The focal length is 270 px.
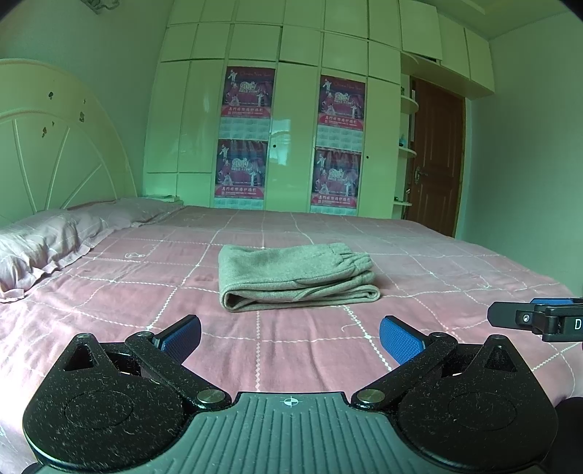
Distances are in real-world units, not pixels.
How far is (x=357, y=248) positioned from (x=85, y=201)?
132.3cm

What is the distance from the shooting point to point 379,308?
0.468 metres

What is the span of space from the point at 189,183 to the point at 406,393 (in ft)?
7.250

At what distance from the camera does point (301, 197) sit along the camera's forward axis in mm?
2169

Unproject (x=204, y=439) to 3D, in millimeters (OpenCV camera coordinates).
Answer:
(-18, 39, 47)

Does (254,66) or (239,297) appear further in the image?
(254,66)

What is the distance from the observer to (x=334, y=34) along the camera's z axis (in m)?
1.789

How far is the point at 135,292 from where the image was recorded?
0.439 m

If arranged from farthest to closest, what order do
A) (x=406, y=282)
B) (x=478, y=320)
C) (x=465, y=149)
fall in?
(x=465, y=149), (x=406, y=282), (x=478, y=320)

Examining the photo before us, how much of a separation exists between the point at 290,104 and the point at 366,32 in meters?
1.063

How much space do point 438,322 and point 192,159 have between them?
2.053 m

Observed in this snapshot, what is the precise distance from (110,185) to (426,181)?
2.943 meters

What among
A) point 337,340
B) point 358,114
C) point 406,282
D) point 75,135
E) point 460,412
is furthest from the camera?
point 358,114

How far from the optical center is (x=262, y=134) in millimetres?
1992

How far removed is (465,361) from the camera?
0.258 feet

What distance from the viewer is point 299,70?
186.8 cm

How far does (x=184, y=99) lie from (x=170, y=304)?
202.2 centimetres

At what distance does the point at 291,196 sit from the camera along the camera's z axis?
2159 millimetres

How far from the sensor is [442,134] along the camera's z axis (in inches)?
101.66

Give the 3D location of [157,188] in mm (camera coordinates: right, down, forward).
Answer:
(-1079, -532, 1990)

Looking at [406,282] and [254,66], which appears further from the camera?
[254,66]

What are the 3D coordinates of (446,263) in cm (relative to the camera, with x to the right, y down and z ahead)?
(49.7, 2.9, 78.3)

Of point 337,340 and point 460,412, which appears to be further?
point 337,340
